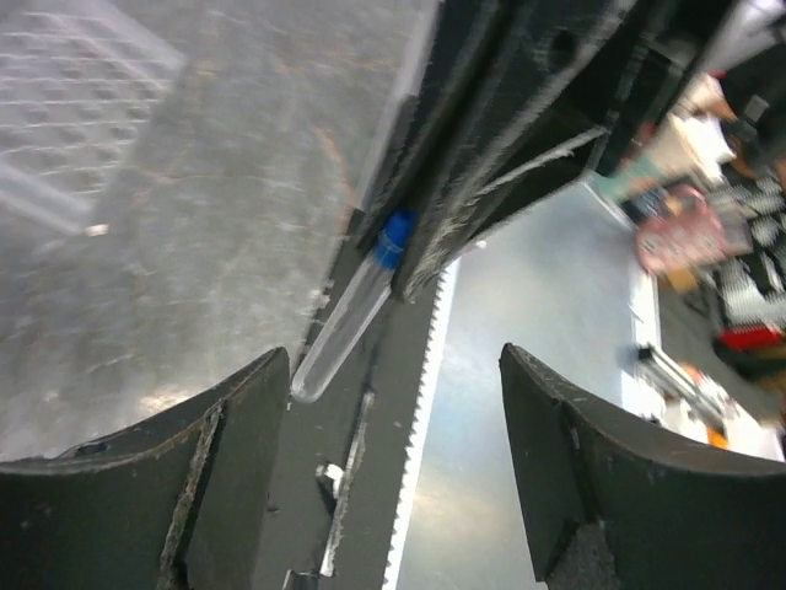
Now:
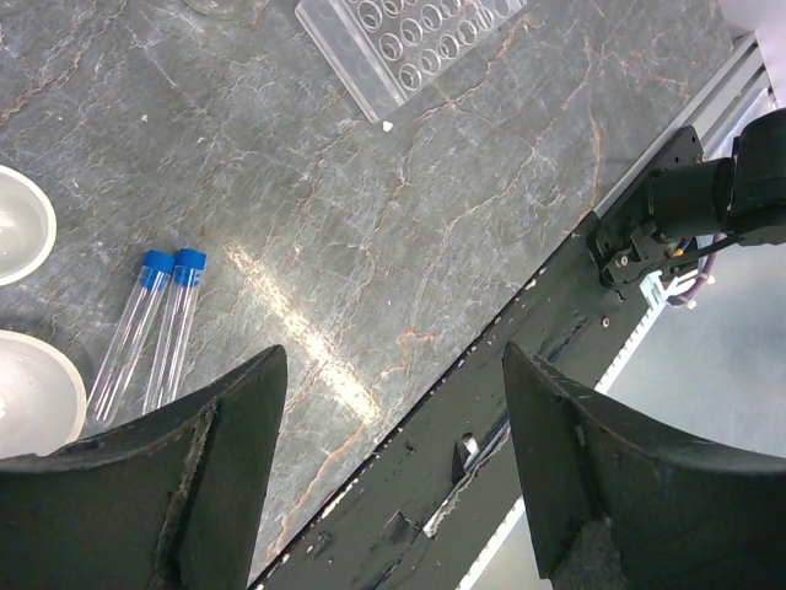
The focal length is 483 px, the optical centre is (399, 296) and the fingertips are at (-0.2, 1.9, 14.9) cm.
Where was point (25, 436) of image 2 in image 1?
out of view
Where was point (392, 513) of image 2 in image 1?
[283, 576]
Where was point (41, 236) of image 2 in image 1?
out of view
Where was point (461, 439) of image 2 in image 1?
[320, 472]
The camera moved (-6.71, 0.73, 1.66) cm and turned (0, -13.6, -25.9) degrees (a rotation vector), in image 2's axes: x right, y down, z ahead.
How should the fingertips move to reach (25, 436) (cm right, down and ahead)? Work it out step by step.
In image 1: out of view, so can't triangulate
Estimated depth ≈ 19.2 cm
Right of the camera ≈ -15.1 cm
Down from the camera ≈ 5.6 cm
From the fingertips = (right, down, depth) - fingertips = (-15.1, 5.6, 19.2) - (-0.2, 1.9, 14.9) = (-14.9, 3.7, 4.3) cm
Between the fingers? no
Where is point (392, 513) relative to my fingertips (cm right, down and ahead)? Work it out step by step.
In image 1: (283, 576)
Lens distortion: small
Without the rotation = (283, 576) rotated by (0, 13.6, 25.9) degrees = (292, 511)
Shift in x = 292 - 392 = -100 px
Pixels from centre = 292 - 399 = -107 px
Depth = (focal length · move right - pixels from centre · move ahead) / shift = (483 · (-6.71) - (-107) · 1.66) / (-100) = (-3240.93 - (-177.62)) / (-100) = -3063.31 / (-100) = 30.6 cm
Right of the camera = (x - centre x) · depth / focal length = (392 - 399) · 30.6 / 483 = -0.4 cm
Down from the camera = (y - centre y) · depth / focal length = (513 - 296) · 30.6 / 483 = 13.7 cm
From the fingertips = (right, down, depth) - fingertips = (-0.4, 13.7, 30.6) - (-0.2, 1.9, 14.9) = (-0.2, 11.8, 15.7) cm
Between the fingers? no
